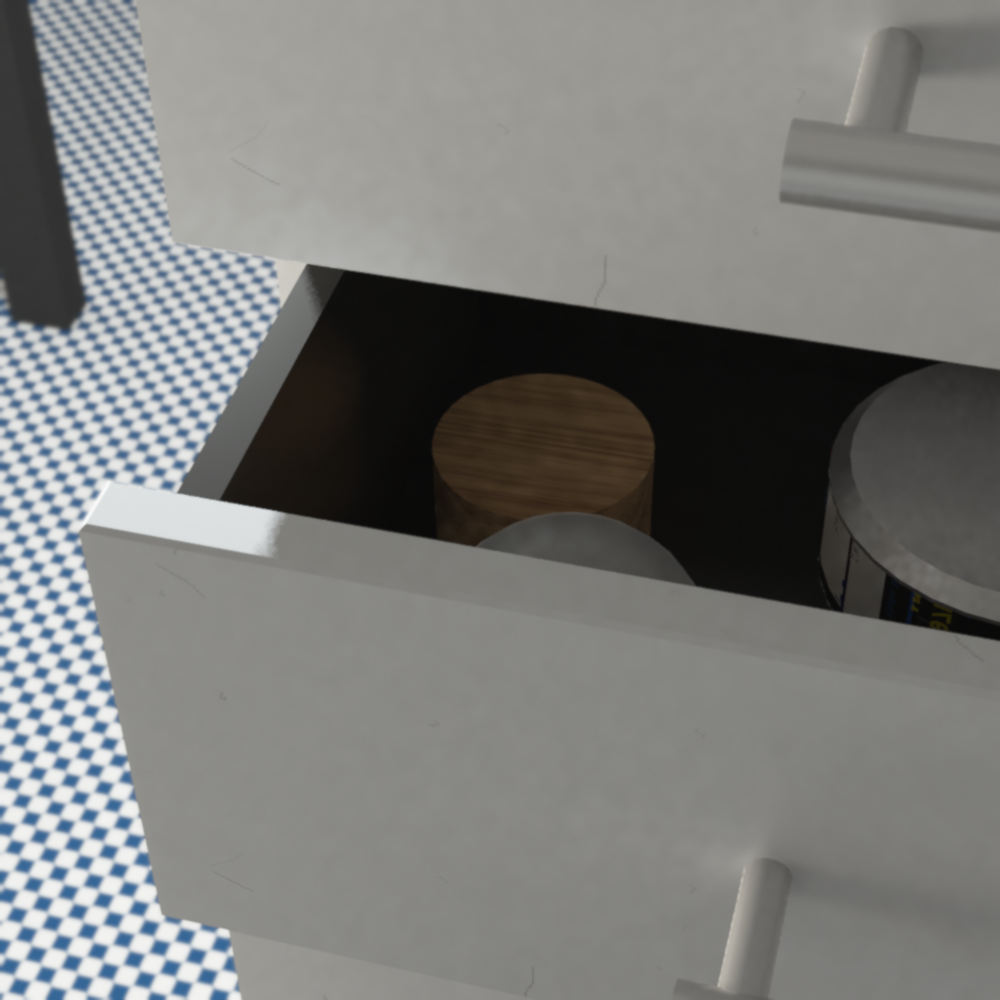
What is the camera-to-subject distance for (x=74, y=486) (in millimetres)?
2408

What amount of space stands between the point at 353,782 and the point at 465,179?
0.344 ft

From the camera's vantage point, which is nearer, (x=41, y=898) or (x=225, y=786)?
(x=225, y=786)

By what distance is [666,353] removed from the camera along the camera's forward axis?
0.51 m

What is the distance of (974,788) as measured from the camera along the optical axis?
0.31 meters

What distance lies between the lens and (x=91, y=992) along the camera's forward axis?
189.4 centimetres

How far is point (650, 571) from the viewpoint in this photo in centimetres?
38.2

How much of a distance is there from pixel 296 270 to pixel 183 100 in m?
0.15

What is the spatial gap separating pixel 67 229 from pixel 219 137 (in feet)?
7.60

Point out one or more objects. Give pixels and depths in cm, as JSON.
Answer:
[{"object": "cylinder", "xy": [540, 456], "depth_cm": 44.5}]

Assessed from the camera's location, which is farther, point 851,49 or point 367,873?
point 367,873

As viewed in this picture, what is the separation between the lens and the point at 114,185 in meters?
2.87

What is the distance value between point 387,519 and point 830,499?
10.3 centimetres

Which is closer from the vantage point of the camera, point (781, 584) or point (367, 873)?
point (367, 873)

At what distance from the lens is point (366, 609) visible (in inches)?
12.42

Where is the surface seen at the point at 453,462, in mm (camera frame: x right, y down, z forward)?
(-10, -8, 444)

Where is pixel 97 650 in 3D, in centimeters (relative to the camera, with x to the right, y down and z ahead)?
(-43.9, 16.4, 221.3)

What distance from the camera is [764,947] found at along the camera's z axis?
1.044ft
